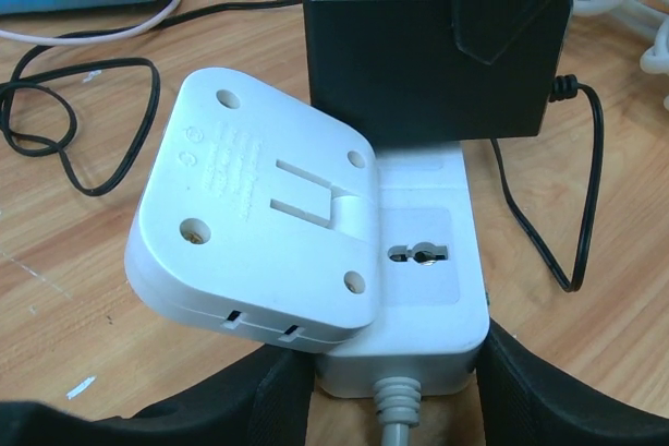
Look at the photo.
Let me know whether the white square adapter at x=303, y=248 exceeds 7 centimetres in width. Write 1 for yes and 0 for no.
1

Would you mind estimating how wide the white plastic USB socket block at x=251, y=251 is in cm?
5.2

